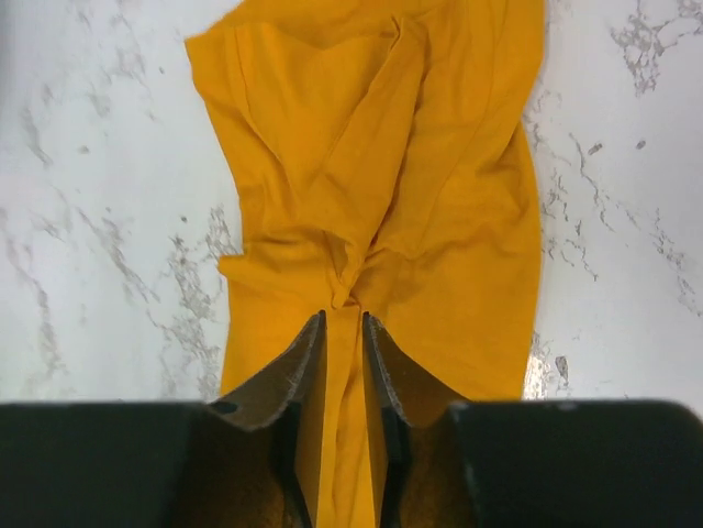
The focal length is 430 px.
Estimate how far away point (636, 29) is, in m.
0.276
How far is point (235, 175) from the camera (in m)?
0.341
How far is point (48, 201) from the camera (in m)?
0.396
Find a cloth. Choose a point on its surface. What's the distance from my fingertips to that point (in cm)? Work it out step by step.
Where the fingertips would meet: pixel (343, 325), depth ~ 14.9 cm
Cloth: pixel (365, 116), depth ~ 29.3 cm
Ahead = object depth - fingertip depth = 29.3 - 14.9 = 14.4 cm
Right of the fingertips ~ 1.3 cm
Down from the fingertips ~ -12.2 cm
Total distance = sqrt(ahead**2 + right**2 + down**2) = sqrt(14.4**2 + 1.3**2 + (-12.2)**2) = 18.9 cm
